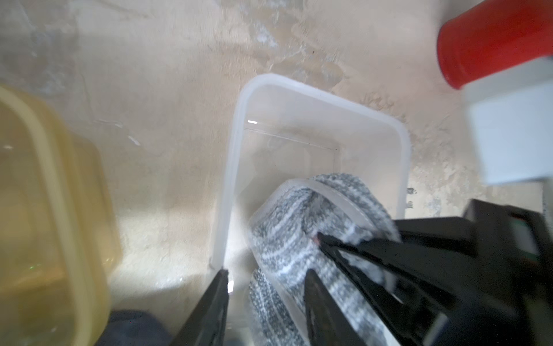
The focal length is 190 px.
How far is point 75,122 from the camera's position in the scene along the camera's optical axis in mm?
132

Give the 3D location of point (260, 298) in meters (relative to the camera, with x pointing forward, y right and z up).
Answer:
(0.150, -0.005, -0.095)

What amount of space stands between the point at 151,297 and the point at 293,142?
165mm

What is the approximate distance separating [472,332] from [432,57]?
296mm

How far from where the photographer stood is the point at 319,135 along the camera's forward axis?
0.20 meters

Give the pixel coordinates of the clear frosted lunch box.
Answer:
(317, 125)

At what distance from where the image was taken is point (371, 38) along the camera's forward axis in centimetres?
22.0

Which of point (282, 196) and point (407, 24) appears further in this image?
point (407, 24)

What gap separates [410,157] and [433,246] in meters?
0.16

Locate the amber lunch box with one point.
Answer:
(45,209)

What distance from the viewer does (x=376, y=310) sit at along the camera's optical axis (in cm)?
12.0

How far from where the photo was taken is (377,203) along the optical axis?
120 mm

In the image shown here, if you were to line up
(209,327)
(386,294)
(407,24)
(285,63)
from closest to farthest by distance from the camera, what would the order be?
(209,327), (386,294), (285,63), (407,24)

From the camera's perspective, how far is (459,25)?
0.796ft

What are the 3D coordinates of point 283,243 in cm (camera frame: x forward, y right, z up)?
(14.0, 1.2, -5.1)

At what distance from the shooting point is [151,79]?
0.15 metres

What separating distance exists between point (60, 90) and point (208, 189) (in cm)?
11.5

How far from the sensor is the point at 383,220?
117 mm

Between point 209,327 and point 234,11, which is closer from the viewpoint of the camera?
point 209,327
